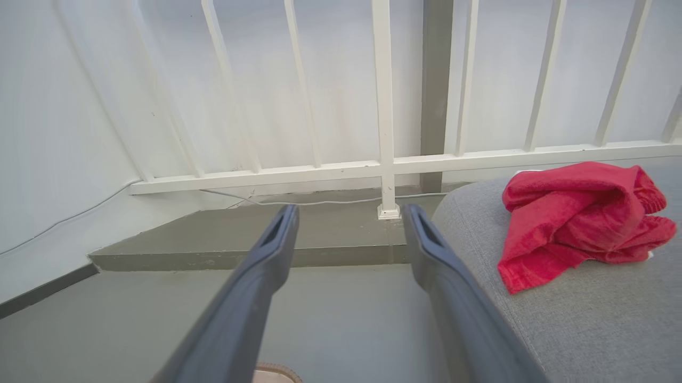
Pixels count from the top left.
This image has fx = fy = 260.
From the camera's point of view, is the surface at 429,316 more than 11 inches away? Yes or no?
yes
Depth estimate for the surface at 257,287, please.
Its depth is about 3 inches.
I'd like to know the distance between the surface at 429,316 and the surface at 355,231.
Roughly 12 inches.
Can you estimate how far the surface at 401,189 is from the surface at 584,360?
33 inches
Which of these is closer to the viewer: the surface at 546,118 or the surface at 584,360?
The surface at 584,360 is nearer.
